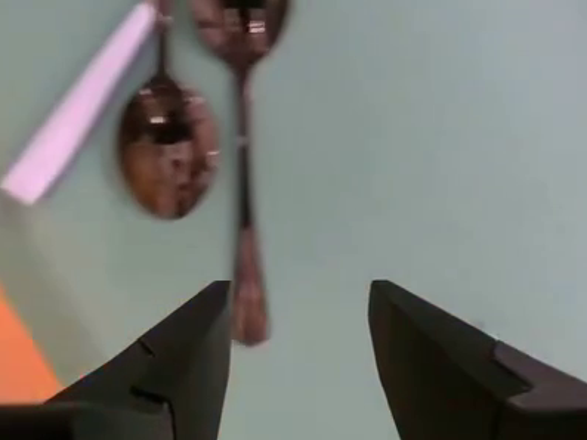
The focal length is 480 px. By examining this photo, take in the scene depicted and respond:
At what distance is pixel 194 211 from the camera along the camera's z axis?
0.668ft

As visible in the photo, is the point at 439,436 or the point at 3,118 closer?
the point at 439,436

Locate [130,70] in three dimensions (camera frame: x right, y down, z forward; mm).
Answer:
(-65, -60, 189)

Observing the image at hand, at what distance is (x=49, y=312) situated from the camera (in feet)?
0.655

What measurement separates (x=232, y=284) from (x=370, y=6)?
130 millimetres

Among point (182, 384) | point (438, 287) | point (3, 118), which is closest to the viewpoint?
point (182, 384)

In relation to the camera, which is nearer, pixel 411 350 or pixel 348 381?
pixel 411 350

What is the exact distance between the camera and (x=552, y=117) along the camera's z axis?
219 mm

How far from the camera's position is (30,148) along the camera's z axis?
0.185m

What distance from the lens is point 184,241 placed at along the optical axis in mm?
205

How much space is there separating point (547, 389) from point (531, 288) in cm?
18.7

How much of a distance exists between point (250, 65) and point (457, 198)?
108 mm

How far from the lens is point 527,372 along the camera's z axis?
67 millimetres

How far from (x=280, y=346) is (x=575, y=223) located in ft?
0.489

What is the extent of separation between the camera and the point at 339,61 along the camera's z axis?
0.201 m

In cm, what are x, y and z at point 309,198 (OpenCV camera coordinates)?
(0.7, -0.9, 21.0)

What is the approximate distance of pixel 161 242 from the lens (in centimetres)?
20.4

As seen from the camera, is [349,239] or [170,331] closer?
[170,331]

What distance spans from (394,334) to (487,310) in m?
0.157

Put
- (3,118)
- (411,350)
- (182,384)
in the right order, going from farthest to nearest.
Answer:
(3,118) → (411,350) → (182,384)

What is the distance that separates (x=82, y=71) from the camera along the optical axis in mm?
188

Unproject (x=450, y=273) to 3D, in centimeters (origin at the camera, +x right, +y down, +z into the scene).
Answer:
(7.2, 2.5, 22.5)

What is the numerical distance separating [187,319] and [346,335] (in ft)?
0.501
